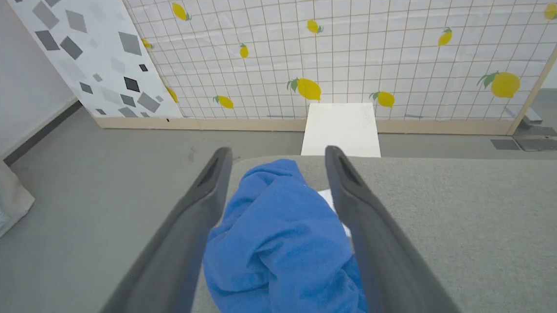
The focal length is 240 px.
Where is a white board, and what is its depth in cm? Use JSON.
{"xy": [342, 129], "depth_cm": 67.1}
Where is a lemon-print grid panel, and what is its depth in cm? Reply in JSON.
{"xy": [347, 43], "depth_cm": 63.0}
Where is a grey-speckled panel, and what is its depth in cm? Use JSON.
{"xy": [80, 34], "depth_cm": 77.8}
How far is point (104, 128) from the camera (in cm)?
114.3
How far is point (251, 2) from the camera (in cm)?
61.2
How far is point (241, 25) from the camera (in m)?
0.66
